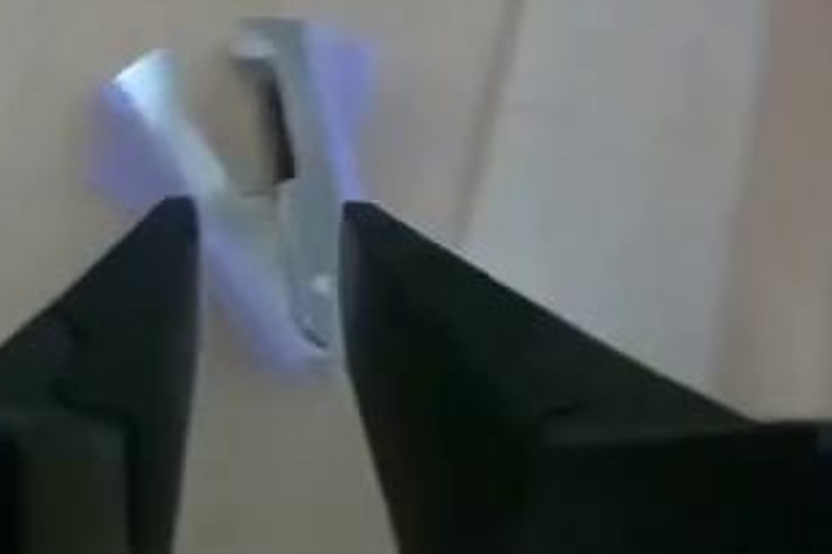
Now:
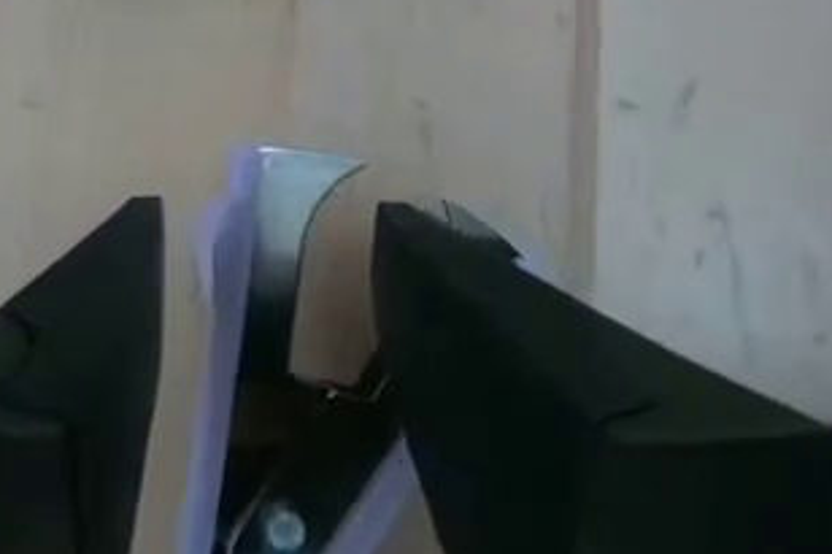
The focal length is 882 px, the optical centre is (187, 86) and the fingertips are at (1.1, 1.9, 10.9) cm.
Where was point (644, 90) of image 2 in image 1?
[536, 99]
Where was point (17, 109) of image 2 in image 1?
[29, 2]
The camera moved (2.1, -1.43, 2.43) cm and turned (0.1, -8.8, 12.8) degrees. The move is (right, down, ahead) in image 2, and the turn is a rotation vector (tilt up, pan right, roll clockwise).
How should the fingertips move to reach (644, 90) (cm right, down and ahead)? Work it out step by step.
Same point in image 1: (536, 99)
Lens distortion: small
With the camera's turn undone = (536, 99) rotated by (-0.1, 8.8, -12.8) degrees = (697, 2)
Disparity in y = 2 − 90 = -88 px
Pixels from centre = 2 − 86 = -84 px
Depth = (focal length × move down − pixels from centre × move ahead) ÷ disparity = (882 × (-1.43) − (-84) × 2.43) ÷ (-88) = (-1261.26 − (-204.12)) ÷ (-88) = -1057.14 ÷ (-88) = 12.0 cm
Right of the camera = (x − centre x) × depth ÷ focal length = (644 − 187) × 12.0 ÷ 882 = 6.2 cm
Down from the camera = (y − centre y) × depth ÷ focal length = (90 − 86) × 12.0 ÷ 882 = 0.1 cm
Offset = (right, down, depth) − fingertips = (6.2, 0.1, 12.0) − (1.1, 1.9, 10.9) = (5.1, -1.8, 1.1) cm
Would closing now pinch that exact spot? no
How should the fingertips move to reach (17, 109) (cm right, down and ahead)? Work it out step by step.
Same point in image 1: (29, 2)
Lens distortion: small
With the camera's turn undone = (29, 2) rotated by (-0.1, 8.8, -12.8) degrees = (151, 26)
Disparity in x = 151 − 17 = 134 px
Pixels from centre = 151 − 187 = -36 px
Depth = (focal length × move right − pixels from centre × move ahead) ÷ disparity = (882 × 2.1 − (-36) × 2.43) ÷ 134 = (1852.2 − (-87.48)) ÷ 134 = 1939.68 ÷ 134 = 14.5 cm
Right of the camera = (x − centre x) × depth ÷ focal length = (17 − 187) × 14.5 ÷ 882 = -2.8 cm
Down from the camera = (y − centre y) × depth ÷ focal length = (109 − 86) × 14.5 ÷ 882 = 0.4 cm
Offset = (right, down, depth) − fingertips = (-2.8, 0.4, 14.5) − (1.1, 1.9, 10.9) = (-3.9, -1.5, 3.6) cm
Would closing now pinch that exact spot? no
